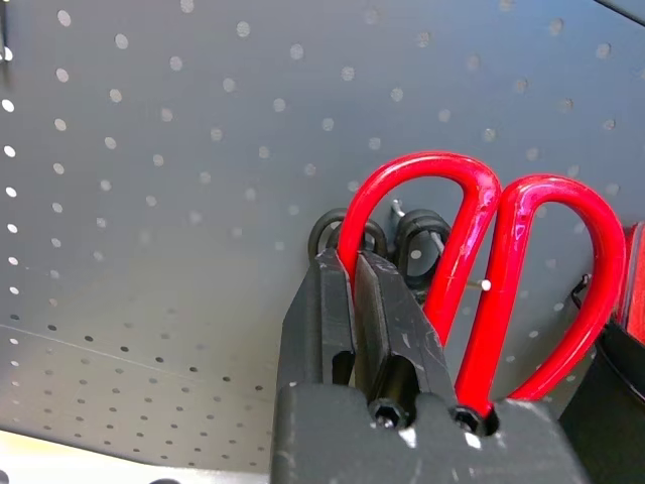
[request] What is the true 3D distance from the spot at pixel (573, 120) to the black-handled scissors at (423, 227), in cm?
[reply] 8.6 centimetres.
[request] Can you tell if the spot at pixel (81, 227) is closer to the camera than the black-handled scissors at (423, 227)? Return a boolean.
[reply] False
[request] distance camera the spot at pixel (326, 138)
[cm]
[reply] 18.9 centimetres.
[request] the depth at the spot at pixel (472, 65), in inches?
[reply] 6.7 inches.
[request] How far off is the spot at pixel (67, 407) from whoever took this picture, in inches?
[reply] 11.9 inches.
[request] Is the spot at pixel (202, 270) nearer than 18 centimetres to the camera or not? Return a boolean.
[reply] False
